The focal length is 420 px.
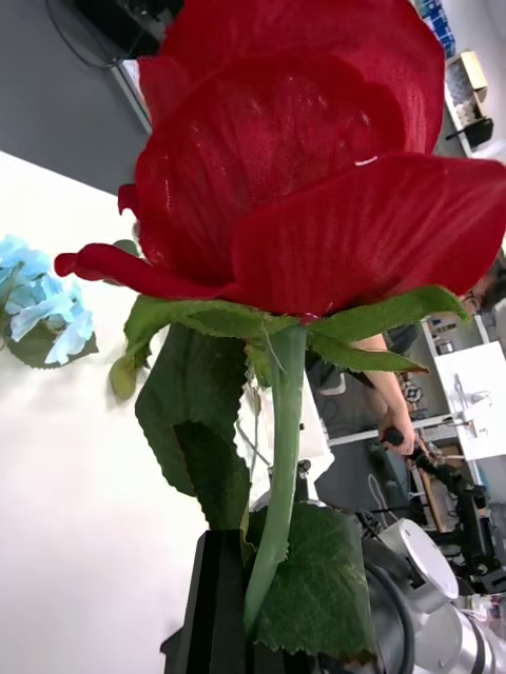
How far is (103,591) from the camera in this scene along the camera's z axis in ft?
1.442

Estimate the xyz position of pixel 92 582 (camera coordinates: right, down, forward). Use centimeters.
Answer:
(-16.7, 25.9, 43.1)

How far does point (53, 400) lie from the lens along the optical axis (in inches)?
18.04

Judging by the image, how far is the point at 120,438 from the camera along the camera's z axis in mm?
525

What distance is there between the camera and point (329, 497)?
287.2cm

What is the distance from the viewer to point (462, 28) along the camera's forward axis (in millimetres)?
4765

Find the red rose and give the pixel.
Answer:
(296, 159)

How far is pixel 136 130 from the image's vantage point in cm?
219.6

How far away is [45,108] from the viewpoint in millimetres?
1673

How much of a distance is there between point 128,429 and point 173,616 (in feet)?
0.781

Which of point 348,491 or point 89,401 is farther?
point 348,491

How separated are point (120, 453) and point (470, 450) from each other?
2670 mm

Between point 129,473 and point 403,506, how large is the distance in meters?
4.284

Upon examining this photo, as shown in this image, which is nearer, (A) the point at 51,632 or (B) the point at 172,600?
(A) the point at 51,632

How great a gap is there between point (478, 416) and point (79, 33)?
10.150 feet

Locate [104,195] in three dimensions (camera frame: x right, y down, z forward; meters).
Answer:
(-0.226, -0.221, 0.639)

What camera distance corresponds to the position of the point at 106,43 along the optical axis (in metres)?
2.197

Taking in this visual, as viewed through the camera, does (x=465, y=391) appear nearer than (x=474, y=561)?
No
